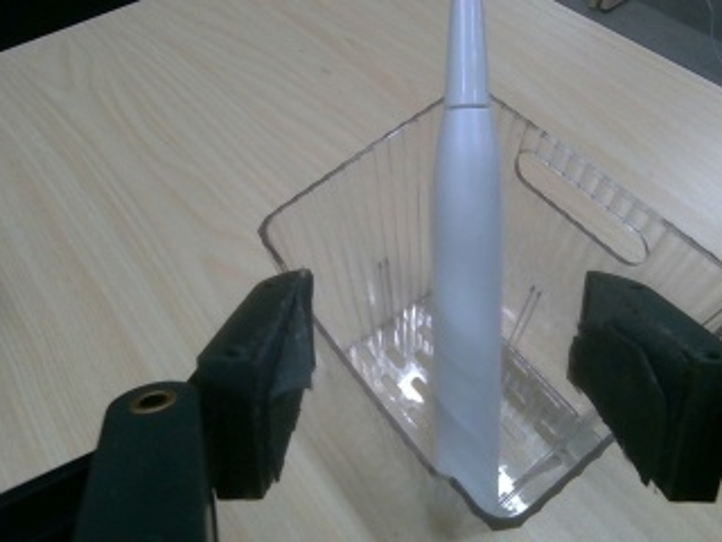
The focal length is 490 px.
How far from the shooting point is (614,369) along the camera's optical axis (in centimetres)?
8.3

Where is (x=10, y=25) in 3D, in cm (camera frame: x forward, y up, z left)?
(45.4, 21.5, 30.6)

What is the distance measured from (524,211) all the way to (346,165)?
6.8 cm

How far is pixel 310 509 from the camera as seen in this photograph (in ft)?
0.67

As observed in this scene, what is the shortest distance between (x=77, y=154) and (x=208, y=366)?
1.030 feet

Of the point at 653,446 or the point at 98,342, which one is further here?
the point at 98,342

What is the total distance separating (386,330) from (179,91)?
235mm

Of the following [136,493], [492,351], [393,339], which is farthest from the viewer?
[393,339]

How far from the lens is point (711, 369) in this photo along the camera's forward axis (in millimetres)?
65

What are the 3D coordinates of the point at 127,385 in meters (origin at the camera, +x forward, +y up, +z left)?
(0.241, -0.054, 0.111)

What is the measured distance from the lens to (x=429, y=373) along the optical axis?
23.1cm

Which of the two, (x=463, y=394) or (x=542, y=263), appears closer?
(x=463, y=394)

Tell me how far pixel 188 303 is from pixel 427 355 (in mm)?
127

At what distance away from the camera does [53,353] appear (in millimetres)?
254

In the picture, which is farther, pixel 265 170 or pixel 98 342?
pixel 265 170

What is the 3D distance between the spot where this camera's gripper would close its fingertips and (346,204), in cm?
7.0

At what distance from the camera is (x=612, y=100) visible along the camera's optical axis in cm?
32.3

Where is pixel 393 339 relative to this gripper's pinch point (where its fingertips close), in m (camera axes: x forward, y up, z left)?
(0.129, -0.025, 0.002)

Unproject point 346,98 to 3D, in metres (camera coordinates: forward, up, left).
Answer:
(0.335, 0.117, 0.009)

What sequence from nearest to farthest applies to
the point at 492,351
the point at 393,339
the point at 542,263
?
the point at 492,351 → the point at 542,263 → the point at 393,339

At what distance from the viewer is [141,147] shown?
1.067 ft

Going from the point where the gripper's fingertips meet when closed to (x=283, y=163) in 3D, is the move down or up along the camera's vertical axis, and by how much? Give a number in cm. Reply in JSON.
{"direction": "up", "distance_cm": 7.5}

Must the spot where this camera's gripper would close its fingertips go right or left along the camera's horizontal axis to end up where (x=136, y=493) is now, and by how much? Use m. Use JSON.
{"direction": "left", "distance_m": 0.042}

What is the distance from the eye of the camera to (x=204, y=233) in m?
0.28

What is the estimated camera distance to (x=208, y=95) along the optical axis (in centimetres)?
34.7

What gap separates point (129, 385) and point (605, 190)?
0.731 ft

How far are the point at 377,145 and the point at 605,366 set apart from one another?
10.2cm
